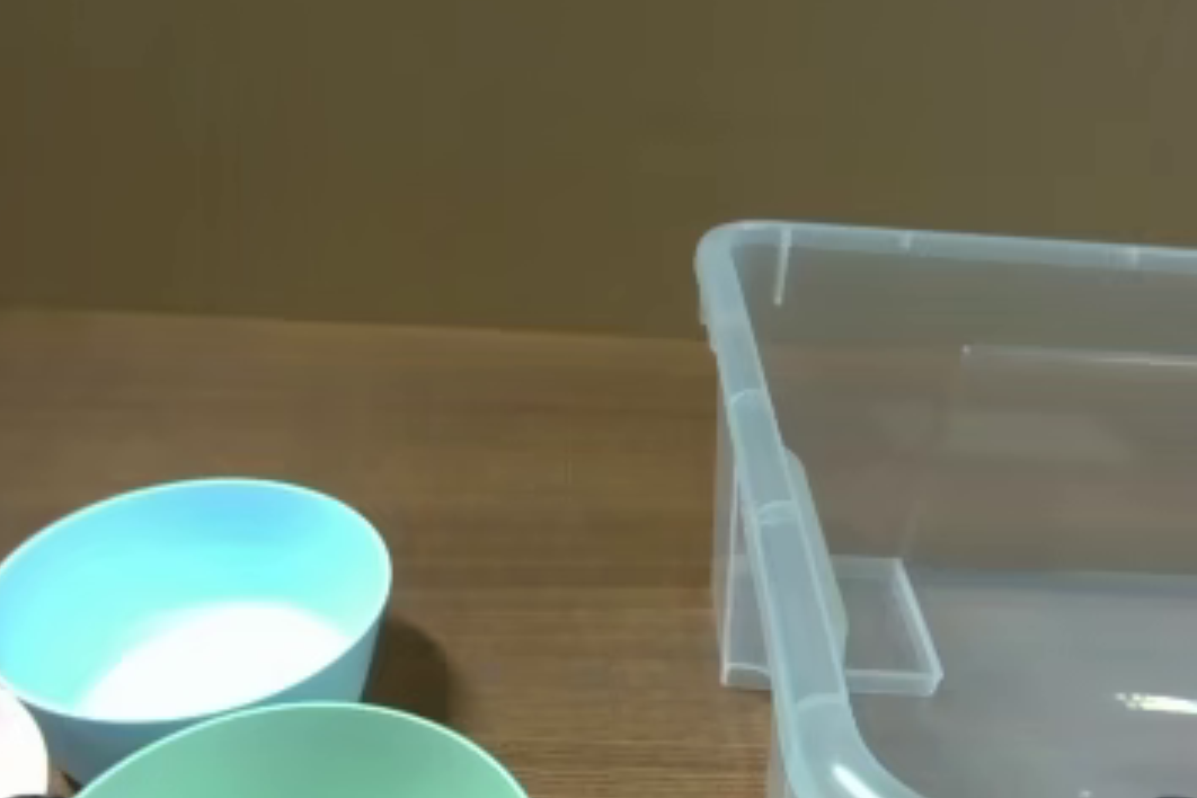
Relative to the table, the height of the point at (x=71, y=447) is 0.0 cm.
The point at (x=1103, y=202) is 9.0 cm above the table.
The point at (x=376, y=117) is 11.4 cm above the table.
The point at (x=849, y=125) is 12.2 cm above the table.
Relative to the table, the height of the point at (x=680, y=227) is 6.4 cm.
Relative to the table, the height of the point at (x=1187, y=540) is 2.2 cm.
